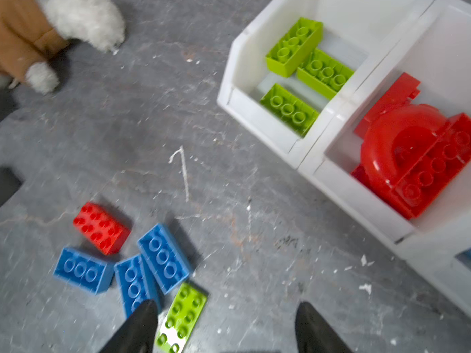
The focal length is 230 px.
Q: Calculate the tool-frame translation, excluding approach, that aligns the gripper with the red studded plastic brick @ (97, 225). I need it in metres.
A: 0.152 m left and 0.080 m down
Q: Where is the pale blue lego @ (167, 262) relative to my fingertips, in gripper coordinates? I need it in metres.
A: 0.062 m left, 0.096 m down and 0.121 m forward
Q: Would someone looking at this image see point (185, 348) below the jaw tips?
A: yes
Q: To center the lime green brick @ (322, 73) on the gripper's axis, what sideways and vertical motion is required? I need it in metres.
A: 0.114 m right and 0.076 m up
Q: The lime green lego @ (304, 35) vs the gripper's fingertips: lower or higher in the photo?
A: higher
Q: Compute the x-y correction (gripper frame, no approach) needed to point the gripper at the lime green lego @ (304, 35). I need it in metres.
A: 0.093 m right and 0.112 m up
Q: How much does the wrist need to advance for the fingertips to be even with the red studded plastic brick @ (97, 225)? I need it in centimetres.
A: 16.1 cm
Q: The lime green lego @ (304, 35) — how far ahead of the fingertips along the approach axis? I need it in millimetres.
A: 237 mm
